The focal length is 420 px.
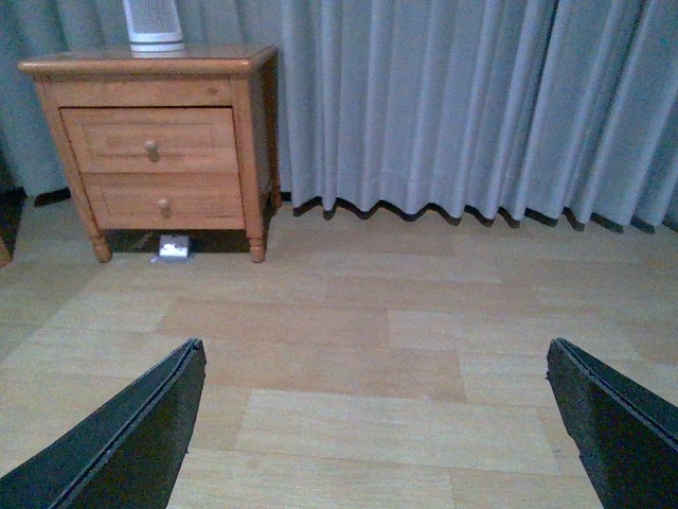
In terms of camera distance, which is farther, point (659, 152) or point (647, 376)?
point (659, 152)

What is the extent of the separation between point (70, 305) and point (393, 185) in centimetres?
91.7

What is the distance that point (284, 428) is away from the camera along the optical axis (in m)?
0.708

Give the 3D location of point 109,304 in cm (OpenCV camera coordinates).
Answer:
(-54.1, 10.7, 98.7)

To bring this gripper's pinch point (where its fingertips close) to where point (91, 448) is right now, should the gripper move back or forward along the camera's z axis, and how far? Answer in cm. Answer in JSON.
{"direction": "back", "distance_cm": 3.4}

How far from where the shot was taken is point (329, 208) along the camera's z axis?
53.61 inches

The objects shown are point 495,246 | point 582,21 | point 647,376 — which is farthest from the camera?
point 495,246

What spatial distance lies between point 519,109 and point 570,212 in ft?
1.579

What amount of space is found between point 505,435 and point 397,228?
28.83 inches

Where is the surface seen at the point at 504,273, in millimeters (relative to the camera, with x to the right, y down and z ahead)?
(442, 36, 1124)

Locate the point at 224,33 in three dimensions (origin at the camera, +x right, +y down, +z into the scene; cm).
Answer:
(-29.5, -57.8, 107.0)

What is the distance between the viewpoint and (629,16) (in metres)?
0.992

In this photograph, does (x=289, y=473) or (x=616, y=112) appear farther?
(x=616, y=112)

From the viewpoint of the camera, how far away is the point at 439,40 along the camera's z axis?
105.3 centimetres

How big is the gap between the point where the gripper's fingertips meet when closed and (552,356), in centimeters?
4.3

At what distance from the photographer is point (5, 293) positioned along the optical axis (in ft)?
3.418

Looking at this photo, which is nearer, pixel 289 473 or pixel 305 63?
pixel 289 473

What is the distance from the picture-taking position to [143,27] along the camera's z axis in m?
0.922

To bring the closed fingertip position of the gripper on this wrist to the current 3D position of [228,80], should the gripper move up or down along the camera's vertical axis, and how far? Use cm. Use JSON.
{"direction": "up", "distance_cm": 39.7}

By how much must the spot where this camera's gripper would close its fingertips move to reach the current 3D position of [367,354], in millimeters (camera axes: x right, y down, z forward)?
(49, 172, 761)

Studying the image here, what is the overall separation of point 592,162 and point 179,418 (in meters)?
1.359

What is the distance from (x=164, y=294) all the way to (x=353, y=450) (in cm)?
60.6

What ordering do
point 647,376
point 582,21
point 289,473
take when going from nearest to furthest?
1. point 289,473
2. point 647,376
3. point 582,21

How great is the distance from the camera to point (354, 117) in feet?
3.885

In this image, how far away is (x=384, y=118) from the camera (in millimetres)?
1172

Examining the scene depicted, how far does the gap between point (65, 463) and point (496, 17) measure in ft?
3.954

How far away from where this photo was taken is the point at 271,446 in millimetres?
679
